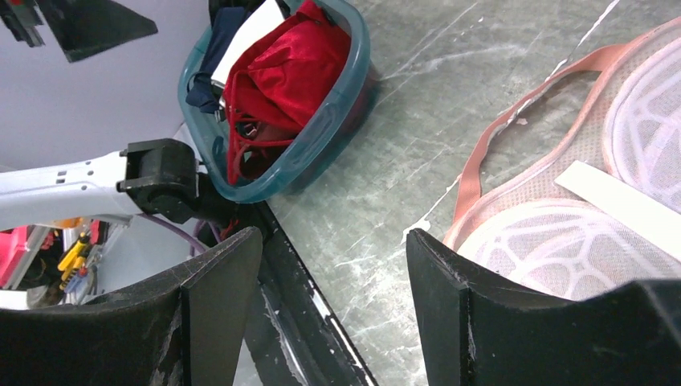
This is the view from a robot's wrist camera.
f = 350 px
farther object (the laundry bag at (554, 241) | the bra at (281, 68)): The bra.
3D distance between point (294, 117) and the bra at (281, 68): 53 millimeters.
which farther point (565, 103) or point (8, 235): Point (8, 235).
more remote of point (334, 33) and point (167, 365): Point (334, 33).
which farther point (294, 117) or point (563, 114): Point (294, 117).
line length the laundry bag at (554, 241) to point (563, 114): 107 millimeters.
